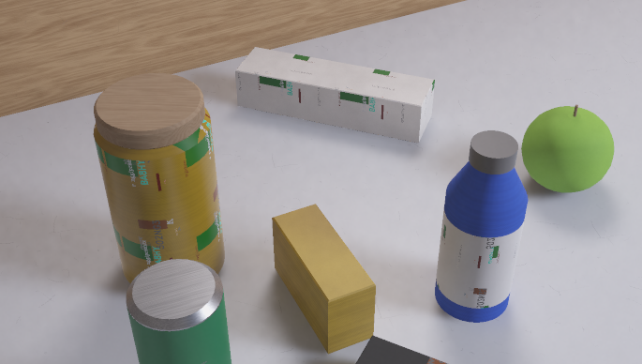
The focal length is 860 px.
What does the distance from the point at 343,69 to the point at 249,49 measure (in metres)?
0.295

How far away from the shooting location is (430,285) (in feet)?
2.125

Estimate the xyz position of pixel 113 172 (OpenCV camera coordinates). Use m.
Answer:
(-0.138, -0.007, 0.566)

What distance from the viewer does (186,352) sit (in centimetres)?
45.7

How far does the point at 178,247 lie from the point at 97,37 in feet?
1.489

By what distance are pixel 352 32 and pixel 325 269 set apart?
16.82 inches

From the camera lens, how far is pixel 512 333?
0.611 metres

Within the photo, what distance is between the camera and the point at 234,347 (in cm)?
60.1

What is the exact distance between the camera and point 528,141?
712mm

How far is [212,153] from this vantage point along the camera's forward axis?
59.3 centimetres

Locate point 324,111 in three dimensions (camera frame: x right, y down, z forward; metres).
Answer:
(0.003, -0.066, 0.802)

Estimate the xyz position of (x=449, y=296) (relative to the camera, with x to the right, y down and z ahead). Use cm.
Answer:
(9.2, 8.2, 61.5)

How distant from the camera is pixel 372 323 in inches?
23.51

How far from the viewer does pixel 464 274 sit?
593mm

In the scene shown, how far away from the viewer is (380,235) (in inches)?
27.19

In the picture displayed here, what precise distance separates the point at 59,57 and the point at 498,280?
0.599 m
